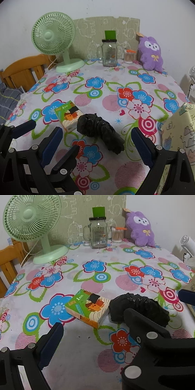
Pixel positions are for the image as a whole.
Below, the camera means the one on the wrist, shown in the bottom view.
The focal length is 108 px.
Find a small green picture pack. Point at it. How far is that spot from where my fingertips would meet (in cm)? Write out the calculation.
Where the fingertips would meet: pixel (102, 321), depth ≈ 13.1 cm
Small green picture pack: pixel (89, 310), depth ≈ 17.6 cm
Forward = object depth - fingertip depth = 17.6 - 13.1 = 4.5 cm
Right of the fingertips ≈ -2.2 cm
Down from the fingertips ≈ -0.8 cm
Distance = sqrt(forward^2 + right^2 + down^2) = sqrt(4.5^2 + (-2.2)^2 + (-0.8)^2) = 5.1 cm
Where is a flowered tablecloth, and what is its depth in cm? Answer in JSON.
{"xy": [94, 280], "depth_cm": 27.6}
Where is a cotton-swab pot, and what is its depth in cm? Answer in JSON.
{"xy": [117, 234], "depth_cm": 47.6}
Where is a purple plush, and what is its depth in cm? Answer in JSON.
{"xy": [141, 229], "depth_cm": 43.0}
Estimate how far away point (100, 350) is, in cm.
15.1
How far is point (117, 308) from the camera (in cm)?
16.7
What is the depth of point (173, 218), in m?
0.497
